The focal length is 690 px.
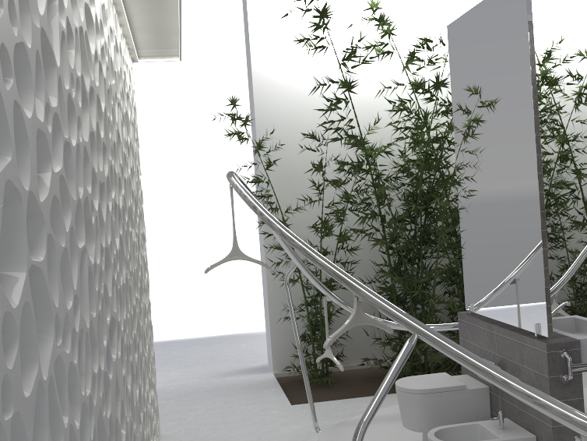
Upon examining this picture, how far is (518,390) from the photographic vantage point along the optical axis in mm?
2215

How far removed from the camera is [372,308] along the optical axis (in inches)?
307

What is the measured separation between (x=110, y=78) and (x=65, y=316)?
2.13m

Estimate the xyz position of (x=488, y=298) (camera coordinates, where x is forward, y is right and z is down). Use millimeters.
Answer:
(4460, 1255, 498)

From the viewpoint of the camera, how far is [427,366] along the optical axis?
691cm

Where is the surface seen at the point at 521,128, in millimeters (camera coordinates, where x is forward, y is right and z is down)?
(3868, 1276, -515)

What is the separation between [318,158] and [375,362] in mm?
2298

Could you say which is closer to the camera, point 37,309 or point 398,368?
point 37,309

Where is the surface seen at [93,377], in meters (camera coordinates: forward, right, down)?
(2.19, -0.64, 0.50)

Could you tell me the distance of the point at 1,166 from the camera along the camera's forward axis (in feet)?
4.03

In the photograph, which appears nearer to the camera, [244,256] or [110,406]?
[110,406]

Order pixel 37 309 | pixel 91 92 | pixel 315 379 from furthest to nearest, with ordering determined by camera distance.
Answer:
pixel 315 379, pixel 91 92, pixel 37 309

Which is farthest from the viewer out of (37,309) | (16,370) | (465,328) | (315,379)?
(315,379)

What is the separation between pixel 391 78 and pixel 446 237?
1920 mm

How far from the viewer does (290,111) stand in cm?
763

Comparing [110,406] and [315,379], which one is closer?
[110,406]

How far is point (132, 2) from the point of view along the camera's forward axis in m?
4.29

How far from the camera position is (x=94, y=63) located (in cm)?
296

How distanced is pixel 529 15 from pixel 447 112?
3132mm

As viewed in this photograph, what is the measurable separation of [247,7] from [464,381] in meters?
4.78

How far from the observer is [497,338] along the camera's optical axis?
429 centimetres

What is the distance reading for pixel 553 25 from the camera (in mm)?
8121

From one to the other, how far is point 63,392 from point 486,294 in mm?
3334
